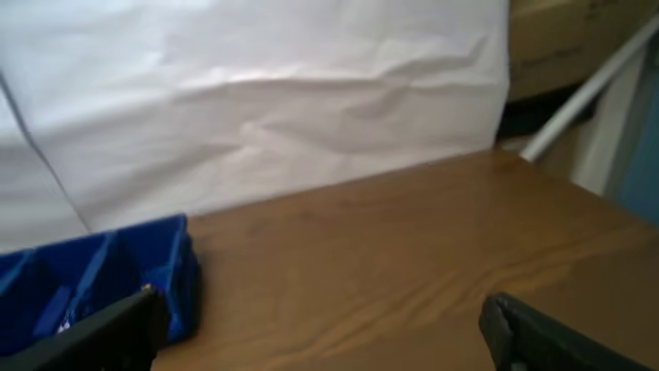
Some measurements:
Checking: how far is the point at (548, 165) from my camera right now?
884 millimetres
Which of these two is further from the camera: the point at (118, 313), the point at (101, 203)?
the point at (101, 203)
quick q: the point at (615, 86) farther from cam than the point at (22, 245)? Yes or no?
yes
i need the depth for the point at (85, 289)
359 millimetres
